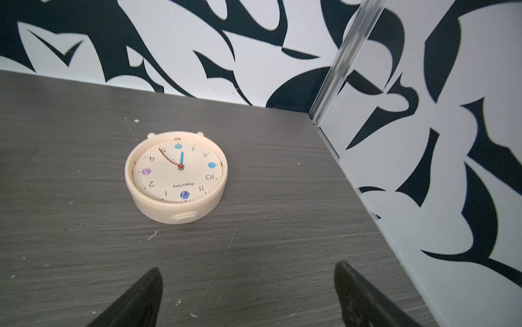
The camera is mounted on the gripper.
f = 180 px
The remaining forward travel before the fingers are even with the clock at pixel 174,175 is thirteen centimetres.
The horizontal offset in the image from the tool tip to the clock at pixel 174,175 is nine centimetres to the left.
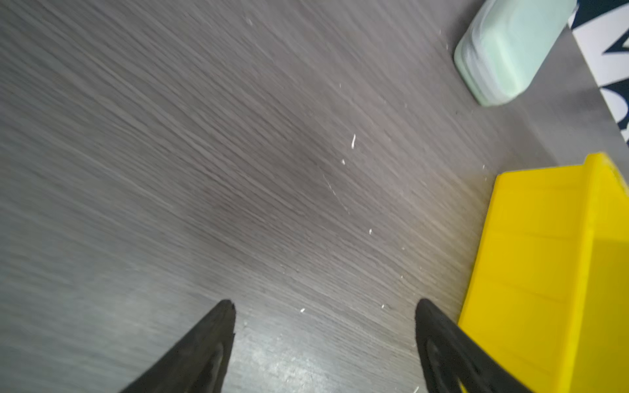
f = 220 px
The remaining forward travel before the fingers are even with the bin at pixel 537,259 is seven centimetres.
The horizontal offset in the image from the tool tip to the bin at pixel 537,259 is eighteen centimetres to the right.
